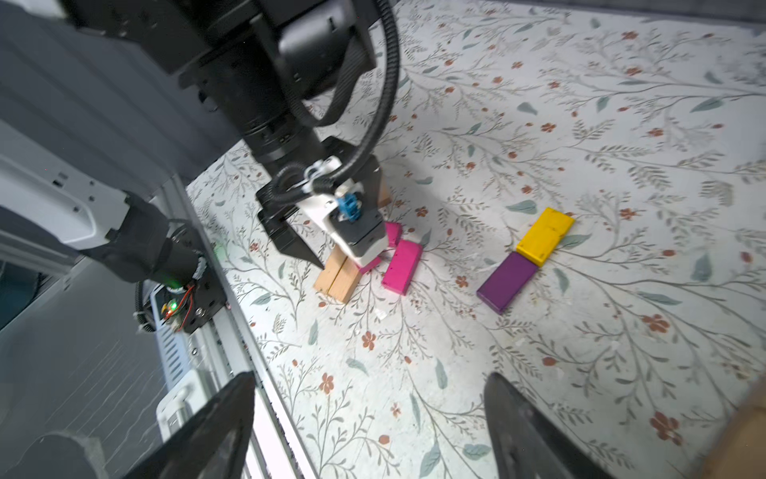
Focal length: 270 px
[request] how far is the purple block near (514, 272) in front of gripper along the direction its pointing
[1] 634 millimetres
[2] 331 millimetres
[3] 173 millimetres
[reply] 3
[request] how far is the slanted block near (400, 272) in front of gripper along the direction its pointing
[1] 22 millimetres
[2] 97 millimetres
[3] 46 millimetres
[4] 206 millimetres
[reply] 4
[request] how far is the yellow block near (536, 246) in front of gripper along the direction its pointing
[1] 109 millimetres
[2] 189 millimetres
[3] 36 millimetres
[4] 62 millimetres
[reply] 2
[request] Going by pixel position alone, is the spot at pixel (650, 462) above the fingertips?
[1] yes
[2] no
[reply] 2
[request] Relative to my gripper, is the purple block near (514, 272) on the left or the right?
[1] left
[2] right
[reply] 2
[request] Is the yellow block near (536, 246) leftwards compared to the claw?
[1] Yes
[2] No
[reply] 2
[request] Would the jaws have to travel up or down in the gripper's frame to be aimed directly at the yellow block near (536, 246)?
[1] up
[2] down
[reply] 2
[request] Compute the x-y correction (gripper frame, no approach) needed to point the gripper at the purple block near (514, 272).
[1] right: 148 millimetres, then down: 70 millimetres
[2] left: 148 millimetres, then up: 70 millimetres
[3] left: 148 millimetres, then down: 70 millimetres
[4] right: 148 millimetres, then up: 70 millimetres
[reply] 1
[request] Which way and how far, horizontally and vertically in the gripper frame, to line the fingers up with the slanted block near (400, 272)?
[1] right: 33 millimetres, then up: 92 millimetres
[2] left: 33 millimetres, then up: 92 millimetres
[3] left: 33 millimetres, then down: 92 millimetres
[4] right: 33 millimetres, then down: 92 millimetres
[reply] 4
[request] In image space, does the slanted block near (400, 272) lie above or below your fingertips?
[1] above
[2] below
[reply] 1
